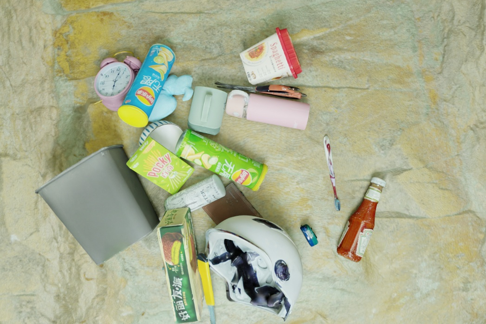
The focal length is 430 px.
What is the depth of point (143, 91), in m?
0.973
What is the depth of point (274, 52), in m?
0.966
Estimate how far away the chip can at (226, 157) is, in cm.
101.5
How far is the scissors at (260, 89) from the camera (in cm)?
102.8
